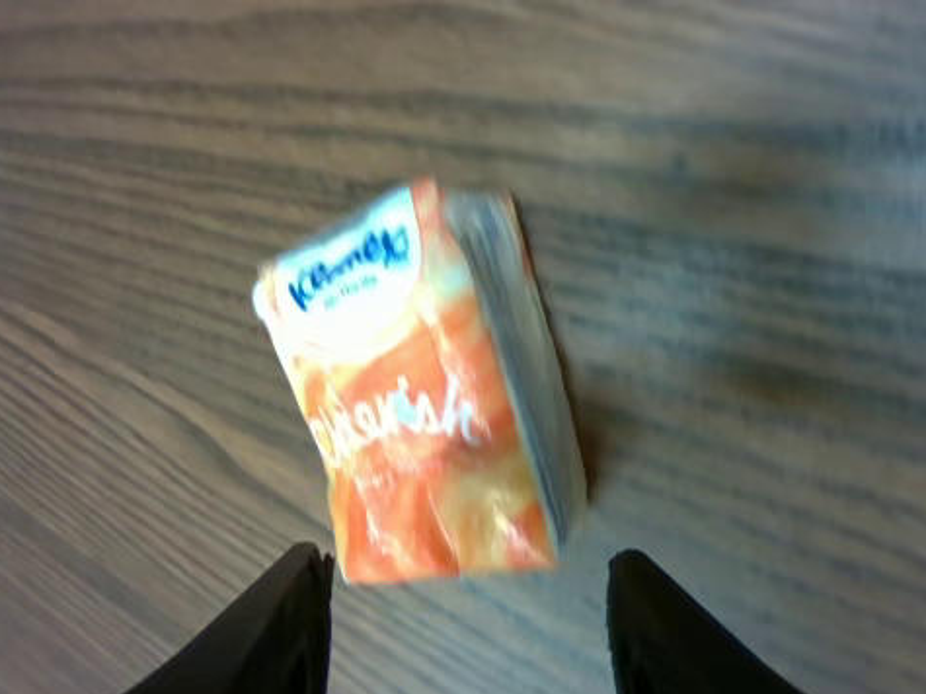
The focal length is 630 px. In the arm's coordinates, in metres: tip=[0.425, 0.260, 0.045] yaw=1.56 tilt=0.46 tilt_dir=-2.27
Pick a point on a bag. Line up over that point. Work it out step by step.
Bag: pixel (398, 305)
Where the gripper would land: (533, 516)
Offset right in the picture ≈ -0.025 m
Offset up in the picture ≈ 0.040 m
Picture right, in the arm's axes = (cos(yaw), sin(yaw)) = (cos(1.56), sin(1.56)) = (0.011, 1.000)
Picture up, in the arm's axes = (-sin(yaw), cos(yaw)) = (-1.000, 0.011)
Move = offset right · picture right + offset up · picture up = -0.025 · (0.011, 1.000) + 0.040 · (-1.000, 0.011) = (-0.040, -0.025) m
Target = tip + move = (0.425, 0.260) + (-0.040, -0.025) = (0.385, 0.235) m
Length of the move = √((-0.040)² + (-0.025)²) = 0.047 m
Lined up to begin with (within 0.02 m)? 0.047 ≥ 0.02, so no
